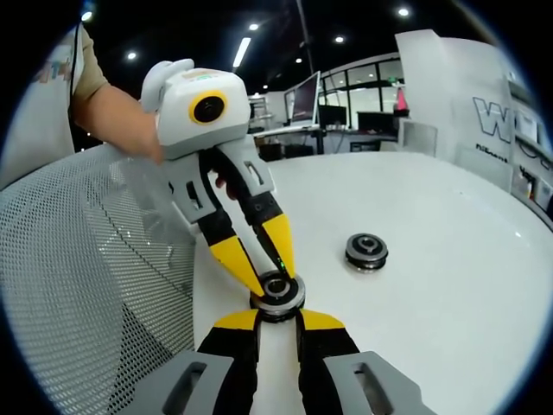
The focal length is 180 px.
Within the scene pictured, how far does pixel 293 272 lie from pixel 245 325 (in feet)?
0.201

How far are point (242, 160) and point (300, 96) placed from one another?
80.5 centimetres

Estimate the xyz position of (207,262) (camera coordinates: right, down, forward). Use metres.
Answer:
(-0.078, 0.047, 0.186)

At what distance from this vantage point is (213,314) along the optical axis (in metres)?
0.129

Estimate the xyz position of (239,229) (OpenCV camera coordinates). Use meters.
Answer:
(-0.052, 0.013, 0.240)

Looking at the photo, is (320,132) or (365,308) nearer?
(365,308)

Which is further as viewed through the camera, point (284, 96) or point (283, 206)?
point (284, 96)

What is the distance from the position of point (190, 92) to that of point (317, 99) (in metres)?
0.642

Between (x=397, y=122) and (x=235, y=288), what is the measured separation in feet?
7.215

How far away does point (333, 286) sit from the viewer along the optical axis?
0.146 m

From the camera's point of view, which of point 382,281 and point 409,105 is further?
point 409,105

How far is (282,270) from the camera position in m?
0.139

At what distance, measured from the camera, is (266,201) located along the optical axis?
0.139m

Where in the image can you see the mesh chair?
[95,285]

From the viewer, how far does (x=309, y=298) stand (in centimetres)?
13.9

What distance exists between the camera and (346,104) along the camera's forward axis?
111.07 inches

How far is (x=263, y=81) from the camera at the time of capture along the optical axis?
3394 millimetres

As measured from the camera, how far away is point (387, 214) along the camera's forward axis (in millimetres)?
238
